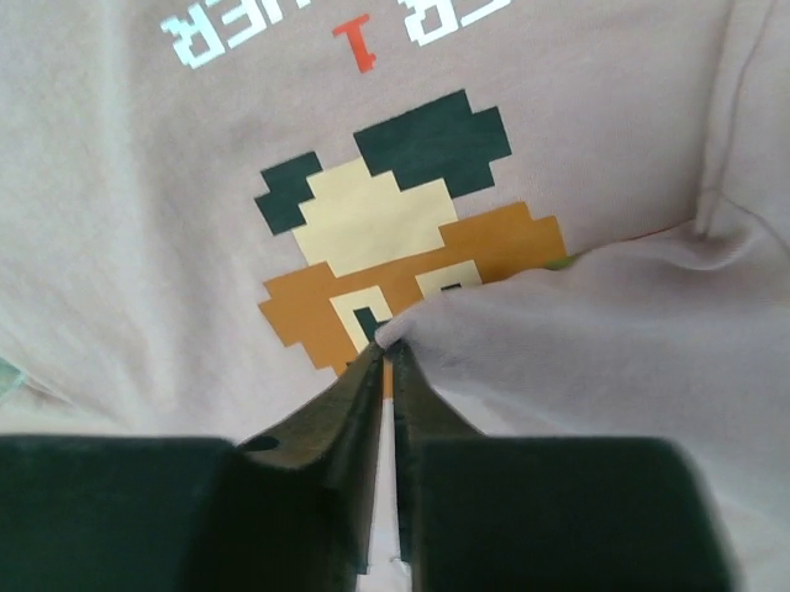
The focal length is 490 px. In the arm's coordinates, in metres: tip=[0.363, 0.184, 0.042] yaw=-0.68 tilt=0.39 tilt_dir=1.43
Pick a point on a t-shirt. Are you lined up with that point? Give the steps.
T-shirt: pixel (148, 185)
Going straight down, the gripper lands at: (404, 310)
Offset right in the picture ≈ -0.089 m
Offset up in the picture ≈ 0.040 m
Picture right, in the arm's axes = (cos(yaw), sin(yaw)) = (cos(-0.68), sin(-0.68)) = (0.778, -0.629)
Picture up, in the arm's axes = (-sin(yaw), cos(yaw)) = (0.629, 0.778)
Move = offset right × picture right + offset up × picture up = -0.089 × (0.778, -0.629) + 0.040 × (0.629, 0.778) = (-0.044, 0.087) m
Target = tip + move = (0.363, 0.184) + (-0.044, 0.087) = (0.319, 0.271) m
Distance to move = √((-0.044)² + 0.087²) = 0.097 m
Lined up (within 0.02 m)? 0.097 ≥ 0.02, so no
